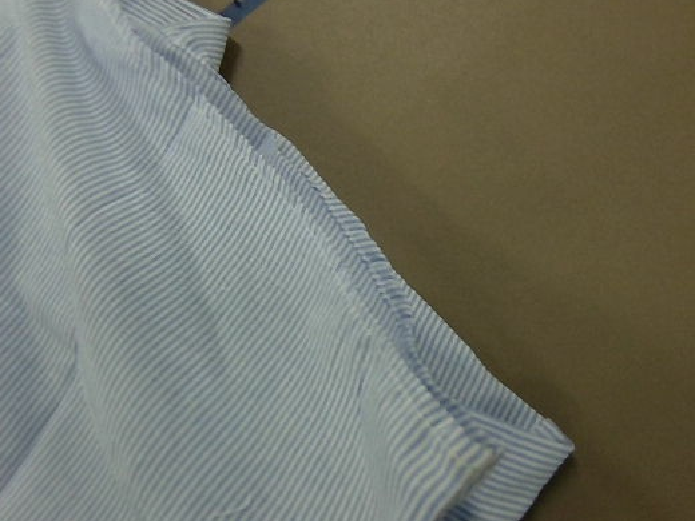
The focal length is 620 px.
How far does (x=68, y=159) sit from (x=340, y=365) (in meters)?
0.13

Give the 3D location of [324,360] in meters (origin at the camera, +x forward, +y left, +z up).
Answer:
(0.199, 0.008, -0.032)

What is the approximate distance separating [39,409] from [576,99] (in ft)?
0.73

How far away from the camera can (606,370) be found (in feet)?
0.66

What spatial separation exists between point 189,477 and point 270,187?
100 millimetres

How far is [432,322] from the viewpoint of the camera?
7.96 inches

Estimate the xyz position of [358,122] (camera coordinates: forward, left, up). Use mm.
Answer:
(233, -4, 52)

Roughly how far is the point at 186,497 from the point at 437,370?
0.291 ft

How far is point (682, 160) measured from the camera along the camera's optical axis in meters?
0.21

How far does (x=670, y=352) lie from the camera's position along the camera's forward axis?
0.20 meters

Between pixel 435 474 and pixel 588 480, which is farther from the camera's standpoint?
pixel 588 480

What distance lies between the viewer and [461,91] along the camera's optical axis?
0.23 metres

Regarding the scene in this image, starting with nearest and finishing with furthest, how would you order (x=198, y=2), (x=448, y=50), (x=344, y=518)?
(x=344, y=518) < (x=448, y=50) < (x=198, y=2)

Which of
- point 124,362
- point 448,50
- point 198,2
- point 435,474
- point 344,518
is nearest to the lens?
point 435,474

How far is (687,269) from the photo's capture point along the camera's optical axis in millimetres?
200

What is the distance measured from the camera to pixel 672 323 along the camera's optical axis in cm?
19.8

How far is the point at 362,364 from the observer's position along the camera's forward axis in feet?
0.62

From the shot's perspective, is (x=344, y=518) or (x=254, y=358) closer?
(x=344, y=518)

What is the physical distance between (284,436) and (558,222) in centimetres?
11.6

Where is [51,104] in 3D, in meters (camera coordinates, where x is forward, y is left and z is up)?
(0.237, 0.115, 0.060)

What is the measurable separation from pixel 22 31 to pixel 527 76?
0.669 ft

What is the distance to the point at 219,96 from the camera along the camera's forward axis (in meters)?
0.23

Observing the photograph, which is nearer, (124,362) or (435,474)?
(435,474)
